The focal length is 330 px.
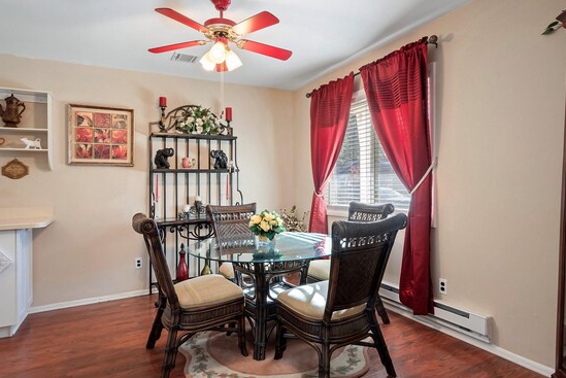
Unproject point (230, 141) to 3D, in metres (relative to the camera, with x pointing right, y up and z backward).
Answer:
(-0.69, 0.63, -4.44)

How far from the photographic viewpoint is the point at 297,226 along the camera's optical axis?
14.9 ft

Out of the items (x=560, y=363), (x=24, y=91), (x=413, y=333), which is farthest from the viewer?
(x=24, y=91)

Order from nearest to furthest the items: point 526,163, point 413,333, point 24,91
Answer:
point 526,163 < point 413,333 < point 24,91

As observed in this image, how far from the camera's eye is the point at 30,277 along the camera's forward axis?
11.1ft

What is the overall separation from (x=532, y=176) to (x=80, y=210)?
414 centimetres

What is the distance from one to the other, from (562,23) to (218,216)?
2.88 m

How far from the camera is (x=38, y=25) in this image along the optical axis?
2.83 meters

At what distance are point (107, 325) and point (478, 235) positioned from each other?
3247mm

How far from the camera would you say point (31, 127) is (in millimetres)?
3502

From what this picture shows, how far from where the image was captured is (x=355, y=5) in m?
2.53

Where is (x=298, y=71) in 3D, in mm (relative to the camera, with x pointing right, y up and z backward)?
(192, 1430, -4066)

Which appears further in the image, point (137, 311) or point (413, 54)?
point (137, 311)

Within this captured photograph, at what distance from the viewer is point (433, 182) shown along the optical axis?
2762 millimetres

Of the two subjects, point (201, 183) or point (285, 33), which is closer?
point (285, 33)

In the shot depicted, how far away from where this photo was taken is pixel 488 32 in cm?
239

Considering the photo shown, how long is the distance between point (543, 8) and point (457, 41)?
60 centimetres

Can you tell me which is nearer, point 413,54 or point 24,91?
point 413,54

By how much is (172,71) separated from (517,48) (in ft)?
11.2

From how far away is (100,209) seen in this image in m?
3.77

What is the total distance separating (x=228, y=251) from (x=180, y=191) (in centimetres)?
196

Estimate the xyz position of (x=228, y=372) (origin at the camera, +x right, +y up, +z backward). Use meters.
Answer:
(-0.36, -1.21, -2.19)

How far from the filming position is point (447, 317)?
2.61 metres
